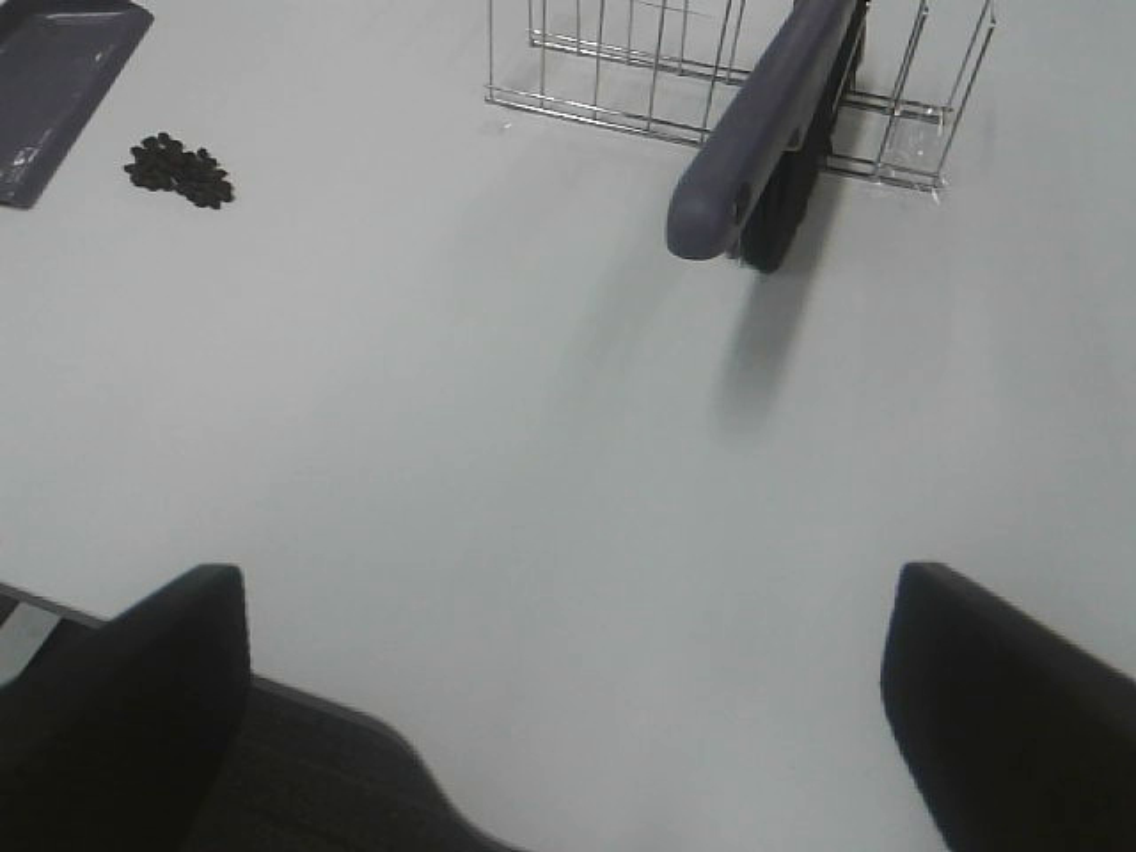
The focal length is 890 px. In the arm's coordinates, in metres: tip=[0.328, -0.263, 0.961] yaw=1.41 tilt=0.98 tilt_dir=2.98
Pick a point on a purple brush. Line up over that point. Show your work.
Purple brush: at (764, 144)
Going straight down, the gripper lands: below the picture
Offset right in the picture ≈ 0.084 m
Offset up in the picture ≈ 0.245 m
Picture right, in the arm's axes = (cos(yaw), sin(yaw)) = (cos(1.41), sin(1.41)) = (0.160, 0.987)
Picture up, in the arm's axes = (-sin(yaw), cos(yaw)) = (-0.987, 0.160)
Move = offset right × picture right + offset up × picture up = 0.084 × (0.160, 0.987) + 0.245 × (-0.987, 0.160) = (-0.228, 0.122) m
Goal = tip + move = (0.328, -0.263) + (-0.228, 0.122) = (0.100, -0.141) m
Distance to move = √((-0.228)² + 0.122²) = 0.259 m
Lined up before the move (within 0.02 m)? 0.259 ≥ 0.02, so no
